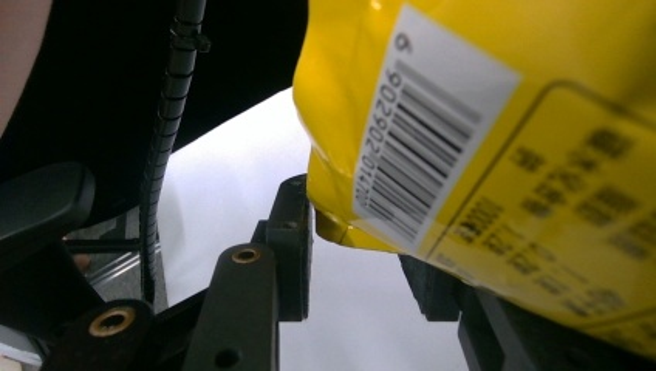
Q1. dist the point at 350,303 to the point at 290,158 in meters?
A1. 0.155 metres

Q2. Depth reading at the point at 85,266 in meters?
A2. 1.221 metres

Q3. Estimate the distance from the camera to the point at 290,158. I need it in meters.
A3. 0.325 metres

Q4. Checking: how far is the point at 50,176 from my camera right now in meters?
A4. 0.274 metres

Q5. Depth order question: does the point at 44,260 come after the point at 169,197 going away from the camera?
A5. No

Q6. Compute the depth of the point at 350,303 in camera coordinates. I need it in meters.
A6. 0.221 metres

Q7. What distance is there between the point at 44,260 and the point at 50,176 in meters?
A7. 0.071 metres

Q8. Where along the depth axis is the point at 65,268, counting from the camera in meters?
A8. 0.303 metres

